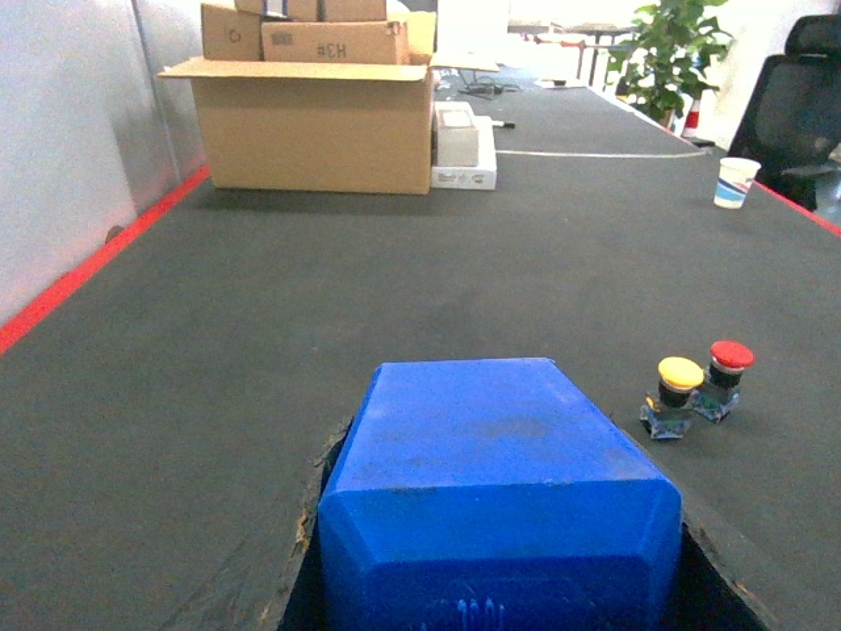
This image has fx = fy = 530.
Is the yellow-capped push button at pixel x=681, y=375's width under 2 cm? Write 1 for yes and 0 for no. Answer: 0
